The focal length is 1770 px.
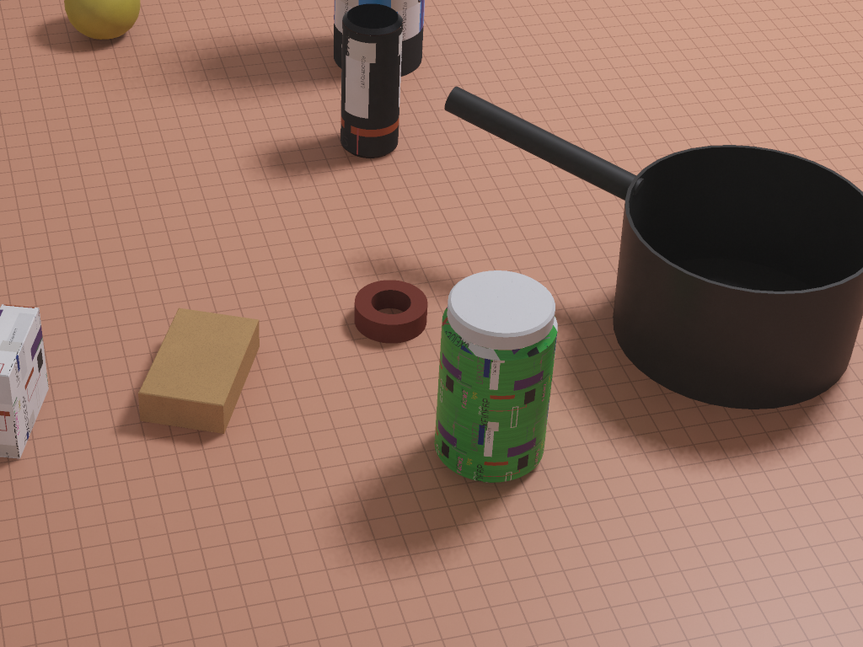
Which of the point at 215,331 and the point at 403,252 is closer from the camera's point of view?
the point at 215,331

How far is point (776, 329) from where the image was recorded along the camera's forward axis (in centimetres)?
132.0

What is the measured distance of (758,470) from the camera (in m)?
1.317

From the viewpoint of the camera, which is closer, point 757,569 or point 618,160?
point 757,569

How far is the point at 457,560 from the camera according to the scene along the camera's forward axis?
1231 mm

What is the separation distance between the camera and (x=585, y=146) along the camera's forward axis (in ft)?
5.427

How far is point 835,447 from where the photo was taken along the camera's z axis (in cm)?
134.1

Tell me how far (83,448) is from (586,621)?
392 millimetres

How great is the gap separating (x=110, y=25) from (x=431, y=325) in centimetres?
52.3

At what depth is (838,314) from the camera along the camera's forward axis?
52.53 inches

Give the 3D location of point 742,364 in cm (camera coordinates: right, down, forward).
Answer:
(23.5, 3.1, 134.2)

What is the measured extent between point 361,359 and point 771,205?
0.370 metres

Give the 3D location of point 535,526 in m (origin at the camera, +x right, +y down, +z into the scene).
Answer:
(0.074, 0.145, 1.260)

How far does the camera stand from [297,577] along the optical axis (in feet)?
3.977

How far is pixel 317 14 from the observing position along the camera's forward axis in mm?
1827

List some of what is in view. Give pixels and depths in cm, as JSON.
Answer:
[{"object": "box", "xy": [200, 371], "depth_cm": 133.3}, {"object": "pot", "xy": [729, 242], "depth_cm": 150.7}]

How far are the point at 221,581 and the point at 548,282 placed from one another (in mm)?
425

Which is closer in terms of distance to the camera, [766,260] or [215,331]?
[215,331]
